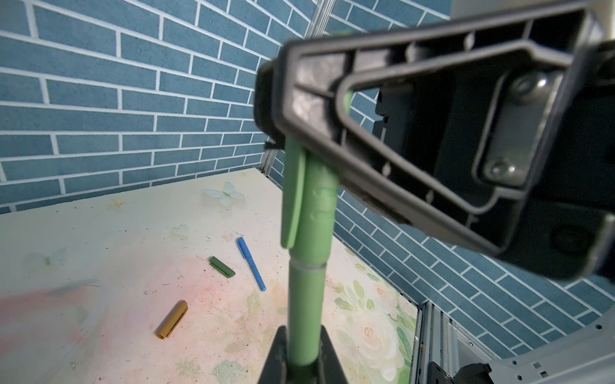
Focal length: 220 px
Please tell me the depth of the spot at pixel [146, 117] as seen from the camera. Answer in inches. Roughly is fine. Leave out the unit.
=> 17
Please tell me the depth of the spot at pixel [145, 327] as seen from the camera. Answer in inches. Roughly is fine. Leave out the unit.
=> 13
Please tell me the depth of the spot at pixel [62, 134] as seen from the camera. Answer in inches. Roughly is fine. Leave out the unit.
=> 14
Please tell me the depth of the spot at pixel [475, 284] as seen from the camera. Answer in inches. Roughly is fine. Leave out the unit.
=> 24
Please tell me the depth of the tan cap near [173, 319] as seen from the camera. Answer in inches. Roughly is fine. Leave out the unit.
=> 13
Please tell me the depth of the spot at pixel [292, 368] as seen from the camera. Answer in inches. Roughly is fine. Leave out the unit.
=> 3
